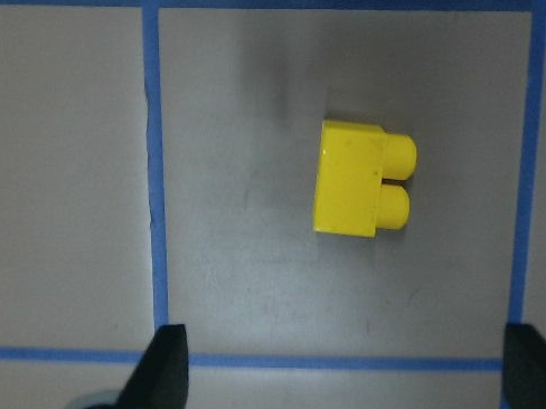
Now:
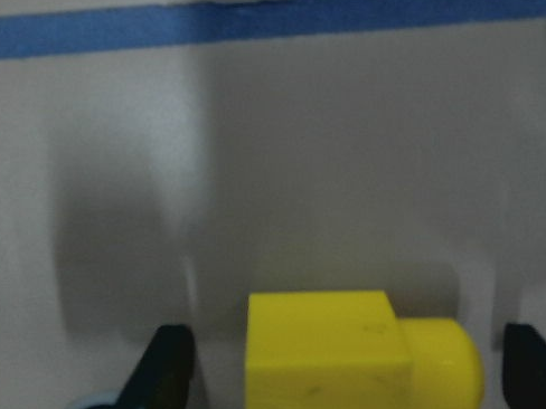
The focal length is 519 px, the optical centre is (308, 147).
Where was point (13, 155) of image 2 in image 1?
[237, 47]
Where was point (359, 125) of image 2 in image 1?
[375, 48]
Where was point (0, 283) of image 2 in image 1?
[222, 100]
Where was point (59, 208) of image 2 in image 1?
[251, 70]
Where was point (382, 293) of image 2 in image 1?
[379, 125]
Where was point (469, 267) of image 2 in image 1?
[417, 116]
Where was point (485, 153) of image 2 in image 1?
[426, 65]
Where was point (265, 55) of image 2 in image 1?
[340, 16]
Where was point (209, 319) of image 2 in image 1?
[304, 126]
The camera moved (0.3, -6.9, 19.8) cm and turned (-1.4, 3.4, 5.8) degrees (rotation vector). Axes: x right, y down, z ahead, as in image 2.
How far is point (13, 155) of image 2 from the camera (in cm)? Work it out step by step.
In image 1: (237, 47)
Lens distortion: small
With the camera's turn undone = (237, 47) rotated by (1.4, -3.4, -5.8) degrees = (194, 42)
Disparity in x = 194 − 13 = 181 px
Pixels from centre = 194 − 308 = -114 px
Depth = (focal length × move right − pixels from centre × move ahead) / disparity = (519 × 0.3 − (-114) × 19.8) / 181 = (155.7 − (-2257.2)) / 181 = 2412.9 / 181 = 13.3 cm
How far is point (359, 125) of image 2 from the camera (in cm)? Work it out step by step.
In image 1: (375, 48)
Lens distortion: small
With the camera's turn undone = (375, 48) rotated by (1.4, -3.4, -5.8) degrees = (333, 31)
Disparity in y = 31 − 125 = -94 px
Pixels from centre = 31 − 147 = -116 px
Depth = (focal length × move down − pixels from centre × move ahead) / disparity = (519 × (-6.9) − (-116) × 19.8) / (-94) = (-3581.1 − (-2296.8)) / (-94) = -1284.3 / (-94) = 13.7 cm
